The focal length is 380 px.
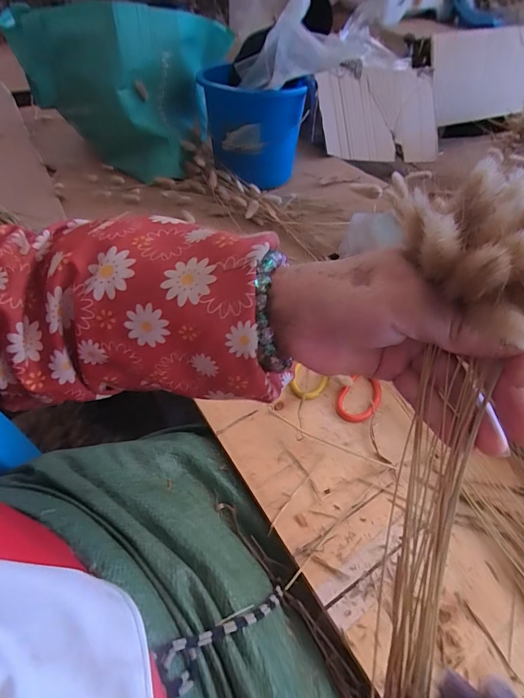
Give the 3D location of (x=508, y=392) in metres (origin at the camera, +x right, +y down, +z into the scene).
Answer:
(0.110, 0.019, 0.168)

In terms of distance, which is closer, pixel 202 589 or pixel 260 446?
pixel 202 589

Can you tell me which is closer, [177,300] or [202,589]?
[177,300]

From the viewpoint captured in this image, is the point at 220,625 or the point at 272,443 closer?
the point at 220,625

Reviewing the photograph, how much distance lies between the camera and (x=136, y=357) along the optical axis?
21.1cm

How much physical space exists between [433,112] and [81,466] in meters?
1.379

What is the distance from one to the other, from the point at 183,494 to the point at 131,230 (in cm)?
27.6

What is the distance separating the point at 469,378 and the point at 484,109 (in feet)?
5.331

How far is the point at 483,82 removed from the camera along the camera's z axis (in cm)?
128.5

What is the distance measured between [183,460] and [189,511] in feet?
0.205

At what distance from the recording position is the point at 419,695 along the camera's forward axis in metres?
0.195

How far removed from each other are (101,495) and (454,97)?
5.279 feet

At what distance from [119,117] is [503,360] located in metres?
0.771

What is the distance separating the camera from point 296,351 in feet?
0.643

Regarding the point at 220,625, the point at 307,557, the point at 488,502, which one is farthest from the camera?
the point at 488,502

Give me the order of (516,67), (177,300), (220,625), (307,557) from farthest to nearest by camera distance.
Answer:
(516,67) → (307,557) → (220,625) → (177,300)

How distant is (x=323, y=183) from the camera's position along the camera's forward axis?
0.824 metres

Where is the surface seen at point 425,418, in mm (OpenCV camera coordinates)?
(84, 36, 194)

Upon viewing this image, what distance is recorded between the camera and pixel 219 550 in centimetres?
34.4

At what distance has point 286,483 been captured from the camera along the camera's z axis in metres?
0.405

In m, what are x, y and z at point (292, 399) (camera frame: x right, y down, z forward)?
(0.039, 0.065, 0.478)

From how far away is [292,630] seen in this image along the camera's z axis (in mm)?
341

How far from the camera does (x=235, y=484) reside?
413 mm
